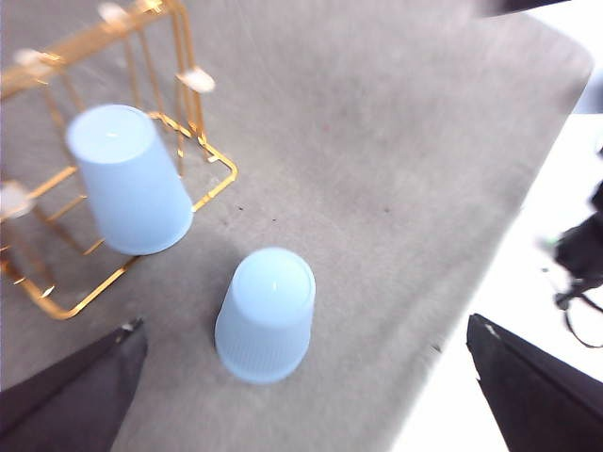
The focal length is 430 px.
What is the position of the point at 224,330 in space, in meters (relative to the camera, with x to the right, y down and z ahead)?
(-0.066, 0.082, 0.339)

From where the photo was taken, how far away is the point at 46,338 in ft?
1.218

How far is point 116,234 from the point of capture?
355mm

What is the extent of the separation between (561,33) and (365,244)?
57.3 cm

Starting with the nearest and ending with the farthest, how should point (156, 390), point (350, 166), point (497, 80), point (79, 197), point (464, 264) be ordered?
point (156, 390)
point (79, 197)
point (464, 264)
point (350, 166)
point (497, 80)

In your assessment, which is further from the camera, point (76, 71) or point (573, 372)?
point (76, 71)

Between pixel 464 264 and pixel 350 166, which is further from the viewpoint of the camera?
pixel 350 166

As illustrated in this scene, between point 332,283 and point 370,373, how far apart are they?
9.4cm

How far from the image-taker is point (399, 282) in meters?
0.451

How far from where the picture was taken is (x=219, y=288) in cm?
41.7

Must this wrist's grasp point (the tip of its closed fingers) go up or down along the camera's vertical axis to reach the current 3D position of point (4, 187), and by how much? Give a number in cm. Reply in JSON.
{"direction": "up", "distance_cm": 5.4}

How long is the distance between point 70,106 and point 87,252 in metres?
0.196

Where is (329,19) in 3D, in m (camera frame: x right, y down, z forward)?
(0.032, -0.315, 0.653)

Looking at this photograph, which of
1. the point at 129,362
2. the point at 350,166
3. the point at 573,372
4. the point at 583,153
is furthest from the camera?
the point at 583,153

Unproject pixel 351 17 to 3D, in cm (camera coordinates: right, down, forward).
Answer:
(6.7, -32.3, 66.4)

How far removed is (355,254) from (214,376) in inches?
7.34

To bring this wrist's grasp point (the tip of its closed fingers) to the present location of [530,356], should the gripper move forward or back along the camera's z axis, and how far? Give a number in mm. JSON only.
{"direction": "back", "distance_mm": 29}

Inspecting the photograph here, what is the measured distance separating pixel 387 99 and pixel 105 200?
40.3cm

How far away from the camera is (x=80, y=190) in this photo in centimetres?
44.6

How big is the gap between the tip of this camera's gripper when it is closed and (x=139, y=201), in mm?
249

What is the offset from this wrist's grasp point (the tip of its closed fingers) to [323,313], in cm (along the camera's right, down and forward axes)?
(1.4, 5.6, 29.7)

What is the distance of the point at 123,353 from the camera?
0.108m

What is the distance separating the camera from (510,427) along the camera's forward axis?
101 millimetres

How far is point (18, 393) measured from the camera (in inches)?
3.29

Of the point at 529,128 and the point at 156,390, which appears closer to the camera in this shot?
the point at 156,390

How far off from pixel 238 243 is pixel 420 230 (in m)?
0.206

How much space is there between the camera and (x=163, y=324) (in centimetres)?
39.2
